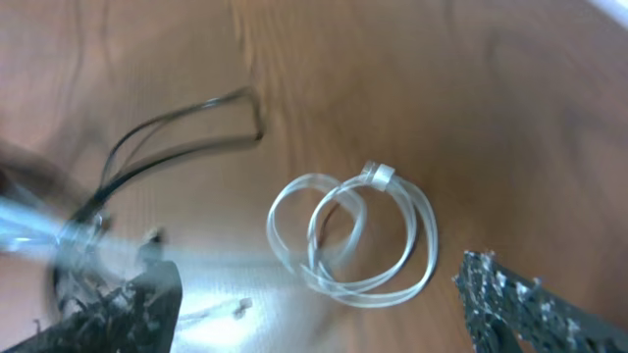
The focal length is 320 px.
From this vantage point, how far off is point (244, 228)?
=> The depth is 29.4 centimetres.
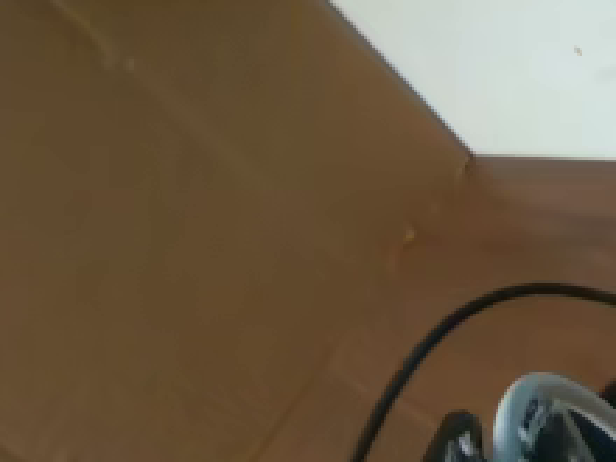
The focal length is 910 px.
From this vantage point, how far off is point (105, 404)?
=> The depth is 107.0 centimetres.
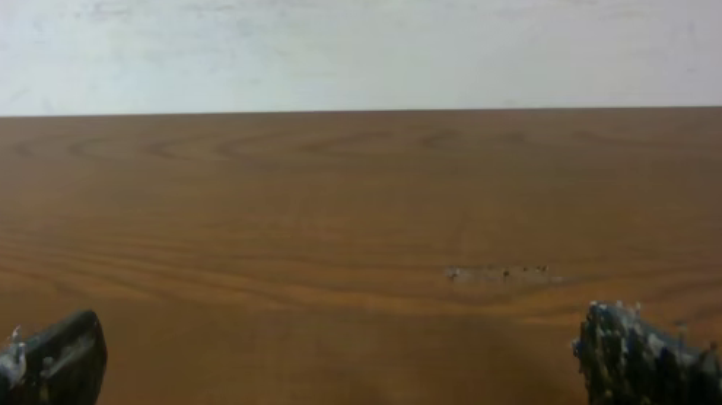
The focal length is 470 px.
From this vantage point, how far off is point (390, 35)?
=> The depth is 56.7 centimetres.
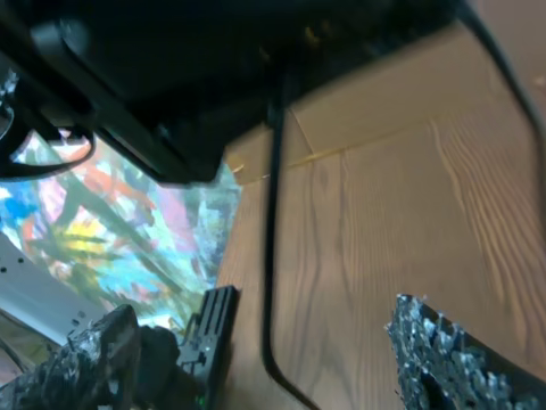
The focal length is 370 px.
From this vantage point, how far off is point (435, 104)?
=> The depth is 76.9 centimetres.
